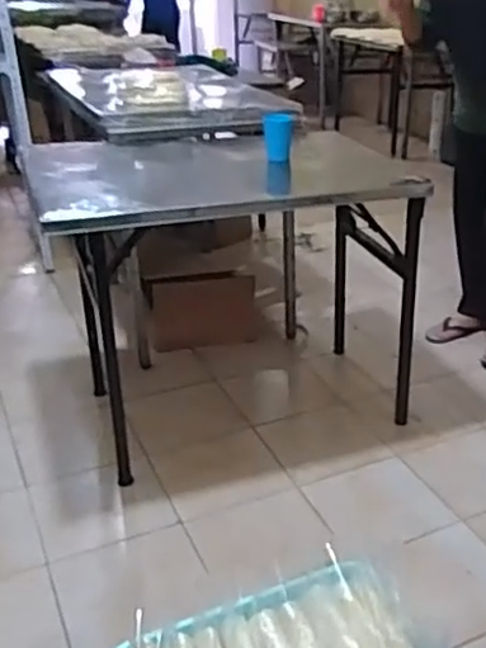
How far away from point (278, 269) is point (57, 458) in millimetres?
1077

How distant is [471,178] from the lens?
7.349 ft

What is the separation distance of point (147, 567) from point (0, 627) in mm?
303

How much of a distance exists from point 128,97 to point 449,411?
1.30 metres

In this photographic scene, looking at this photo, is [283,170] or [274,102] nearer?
[283,170]

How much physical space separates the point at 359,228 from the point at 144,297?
70.7 centimetres

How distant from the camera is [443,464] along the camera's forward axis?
1.86 meters

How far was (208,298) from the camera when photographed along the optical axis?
2.45m

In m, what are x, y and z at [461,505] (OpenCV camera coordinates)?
(0.549, 0.458, 1.792)

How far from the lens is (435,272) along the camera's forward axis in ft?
8.58

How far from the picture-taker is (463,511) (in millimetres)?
1782

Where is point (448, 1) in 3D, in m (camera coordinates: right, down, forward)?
(0.586, -0.910, 2.100)

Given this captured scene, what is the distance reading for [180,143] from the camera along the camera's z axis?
6.930 ft

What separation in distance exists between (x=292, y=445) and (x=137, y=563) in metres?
0.81

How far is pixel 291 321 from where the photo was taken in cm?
249.4

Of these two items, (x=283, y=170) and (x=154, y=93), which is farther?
(x=154, y=93)

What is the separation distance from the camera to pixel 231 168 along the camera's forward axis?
2.27m

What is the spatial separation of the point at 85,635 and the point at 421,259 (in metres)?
1.71

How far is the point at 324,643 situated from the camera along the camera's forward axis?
0.76m

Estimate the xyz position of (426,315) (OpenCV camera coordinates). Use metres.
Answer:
(0.652, -0.031, 2.569)
